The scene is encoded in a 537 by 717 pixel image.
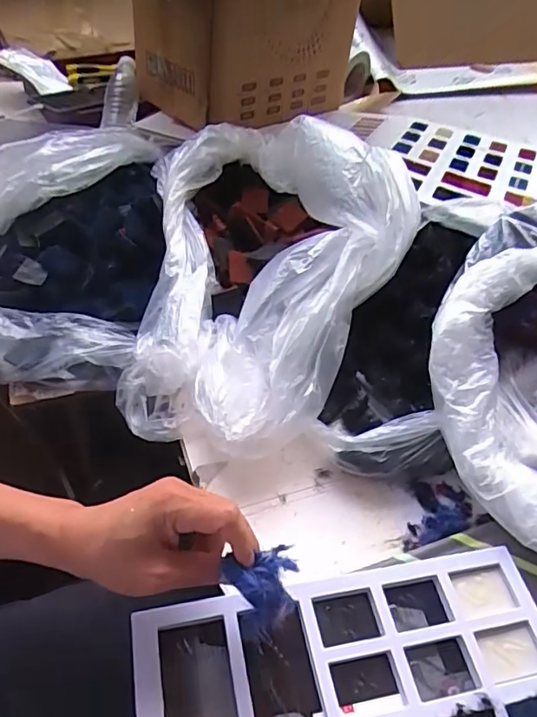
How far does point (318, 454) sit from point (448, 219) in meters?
0.434

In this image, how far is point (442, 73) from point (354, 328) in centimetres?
115.3

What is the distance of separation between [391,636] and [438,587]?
6.9 cm

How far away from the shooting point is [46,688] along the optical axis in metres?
0.437

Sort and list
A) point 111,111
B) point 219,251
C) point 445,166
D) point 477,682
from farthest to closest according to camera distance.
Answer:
1. point 111,111
2. point 445,166
3. point 219,251
4. point 477,682

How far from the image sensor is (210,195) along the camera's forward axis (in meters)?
0.870

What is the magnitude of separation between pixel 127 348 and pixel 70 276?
0.179 m

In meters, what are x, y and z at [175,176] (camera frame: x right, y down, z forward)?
(-0.137, -0.268, 0.785)

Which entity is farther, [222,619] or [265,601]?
[222,619]

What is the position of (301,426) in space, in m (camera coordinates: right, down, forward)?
(0.037, 0.076, 0.606)

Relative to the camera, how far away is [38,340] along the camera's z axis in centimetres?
62.8

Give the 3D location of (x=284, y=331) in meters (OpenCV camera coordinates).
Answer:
(0.018, -0.032, 0.626)

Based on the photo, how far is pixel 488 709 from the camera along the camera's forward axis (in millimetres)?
426

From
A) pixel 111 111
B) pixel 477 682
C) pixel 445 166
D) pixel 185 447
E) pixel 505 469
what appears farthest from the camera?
pixel 111 111

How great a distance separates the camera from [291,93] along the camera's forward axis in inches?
43.92

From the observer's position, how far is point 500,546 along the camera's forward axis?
517mm

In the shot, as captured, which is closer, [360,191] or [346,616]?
[346,616]

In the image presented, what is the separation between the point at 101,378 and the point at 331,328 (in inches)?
11.27

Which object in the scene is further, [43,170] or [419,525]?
[43,170]

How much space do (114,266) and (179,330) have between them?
181 millimetres

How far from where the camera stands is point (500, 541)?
20.92 inches

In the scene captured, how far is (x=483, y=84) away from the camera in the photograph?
1.463 meters

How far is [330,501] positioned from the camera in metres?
0.593
